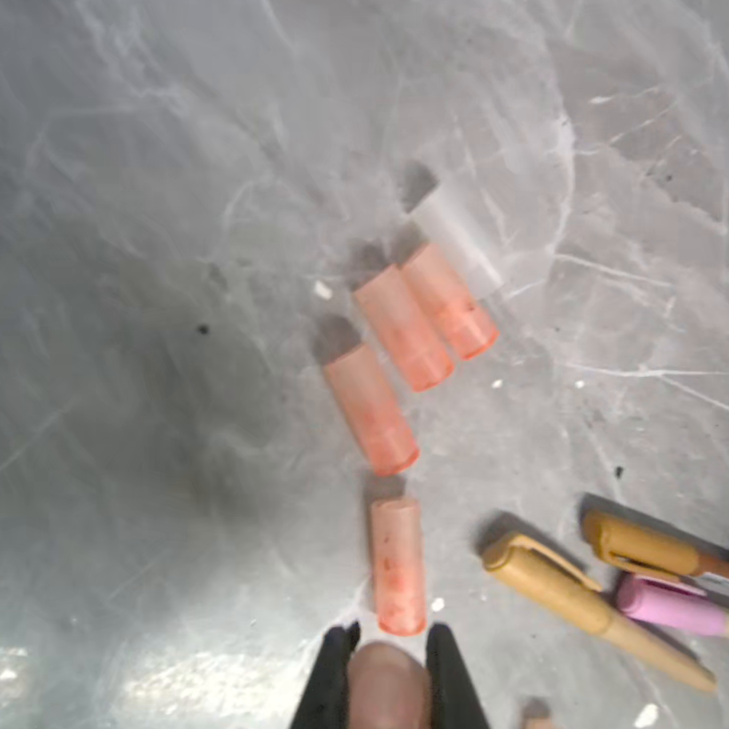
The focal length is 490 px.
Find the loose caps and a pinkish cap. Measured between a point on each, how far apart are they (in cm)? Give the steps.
Loose caps: at (399, 327), depth ≈ 14.7 cm
Pinkish cap: at (388, 714), depth ≈ 7.0 cm
Gap across the image ≈ 5.9 cm
Depth gap = 14.7 - 7.0 = 7.7 cm
Straight-line distance = sqrt(gap across the image^2 + depth gap^2) = sqrt(5.9^2 + 7.7^2) = 9.7 cm
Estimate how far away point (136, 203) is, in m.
0.127
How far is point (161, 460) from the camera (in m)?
0.130
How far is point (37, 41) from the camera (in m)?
0.118
